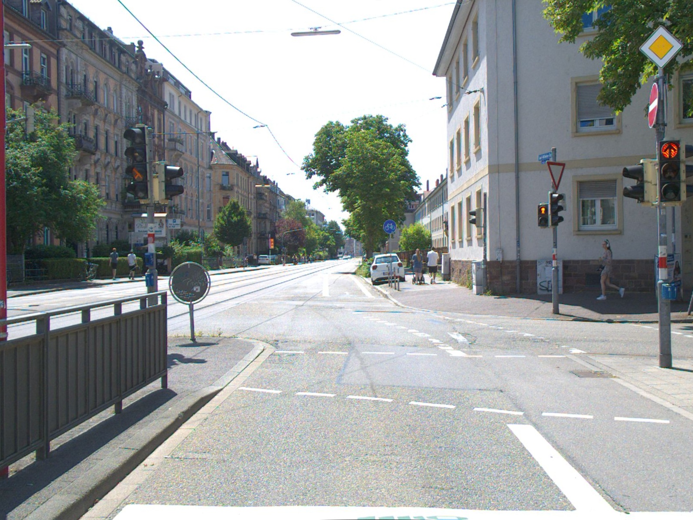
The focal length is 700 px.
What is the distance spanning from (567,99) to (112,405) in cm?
1949

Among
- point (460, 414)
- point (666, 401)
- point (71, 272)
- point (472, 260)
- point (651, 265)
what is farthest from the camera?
point (71, 272)

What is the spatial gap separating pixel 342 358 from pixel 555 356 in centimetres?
332

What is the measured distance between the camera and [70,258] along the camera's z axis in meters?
47.8

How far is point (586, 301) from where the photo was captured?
19957 millimetres

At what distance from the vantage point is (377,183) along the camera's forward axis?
52701mm

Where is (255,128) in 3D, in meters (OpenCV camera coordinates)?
(-3.14, -4.31, 24.30)

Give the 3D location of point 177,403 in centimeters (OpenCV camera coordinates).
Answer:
(-161, 131, 677)

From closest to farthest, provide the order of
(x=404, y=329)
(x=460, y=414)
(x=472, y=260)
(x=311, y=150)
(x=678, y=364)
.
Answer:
1. (x=460, y=414)
2. (x=678, y=364)
3. (x=404, y=329)
4. (x=472, y=260)
5. (x=311, y=150)

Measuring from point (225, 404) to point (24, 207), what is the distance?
105 feet

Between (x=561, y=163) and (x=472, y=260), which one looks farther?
(x=472, y=260)

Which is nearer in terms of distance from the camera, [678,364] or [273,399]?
[273,399]

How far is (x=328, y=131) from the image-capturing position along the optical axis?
205 feet

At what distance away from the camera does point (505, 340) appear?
12.7 metres

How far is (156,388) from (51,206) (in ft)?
106

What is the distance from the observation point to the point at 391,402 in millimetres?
7443

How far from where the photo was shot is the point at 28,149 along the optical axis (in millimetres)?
36541

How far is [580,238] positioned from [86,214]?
2772 cm

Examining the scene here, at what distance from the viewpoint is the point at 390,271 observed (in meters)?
35.1

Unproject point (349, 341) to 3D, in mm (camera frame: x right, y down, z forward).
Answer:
(56, 1368, 12313)

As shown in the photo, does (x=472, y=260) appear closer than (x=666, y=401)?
No

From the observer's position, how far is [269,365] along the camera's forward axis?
9903mm

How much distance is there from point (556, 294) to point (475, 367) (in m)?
9.15
